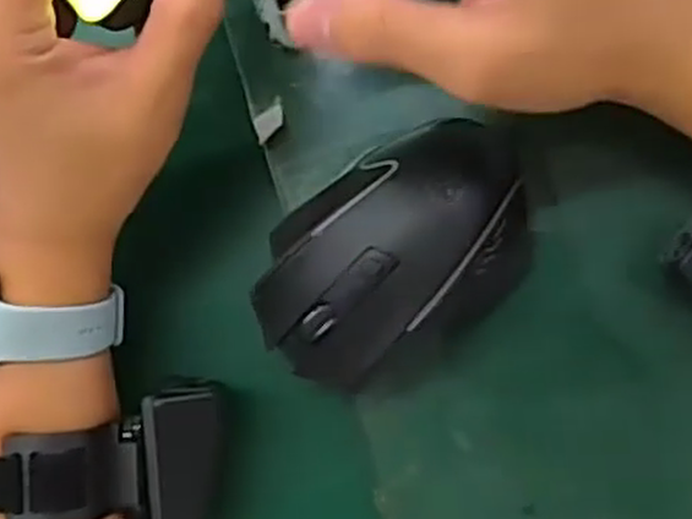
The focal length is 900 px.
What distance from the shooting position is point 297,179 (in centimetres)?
37.5

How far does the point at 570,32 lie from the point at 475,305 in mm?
131

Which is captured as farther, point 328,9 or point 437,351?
point 437,351

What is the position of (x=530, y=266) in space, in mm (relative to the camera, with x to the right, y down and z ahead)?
(74, 3, 361)

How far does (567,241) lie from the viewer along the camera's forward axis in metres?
0.36

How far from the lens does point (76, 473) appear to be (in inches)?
13.01

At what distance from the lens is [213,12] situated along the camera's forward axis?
0.29m

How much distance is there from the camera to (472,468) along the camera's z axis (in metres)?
0.37

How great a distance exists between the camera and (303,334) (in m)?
0.34

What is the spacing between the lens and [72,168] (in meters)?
0.30

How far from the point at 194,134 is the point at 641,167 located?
188mm

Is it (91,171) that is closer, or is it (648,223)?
(91,171)

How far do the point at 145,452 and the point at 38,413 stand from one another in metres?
0.04

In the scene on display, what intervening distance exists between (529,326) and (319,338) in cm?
8.7

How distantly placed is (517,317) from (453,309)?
0.03 metres

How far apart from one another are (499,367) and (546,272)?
4.3cm

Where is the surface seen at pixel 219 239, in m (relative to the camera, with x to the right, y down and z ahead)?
(-0.057, -0.009, 0.406)

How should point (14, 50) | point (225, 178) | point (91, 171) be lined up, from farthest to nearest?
point (225, 178), point (91, 171), point (14, 50)

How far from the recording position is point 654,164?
340mm

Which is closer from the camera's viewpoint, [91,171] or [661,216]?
[91,171]

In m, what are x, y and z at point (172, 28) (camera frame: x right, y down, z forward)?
(-0.056, -0.075, 0.289)

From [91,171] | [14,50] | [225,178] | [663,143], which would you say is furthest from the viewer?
[225,178]

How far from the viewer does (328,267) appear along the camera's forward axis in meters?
0.33
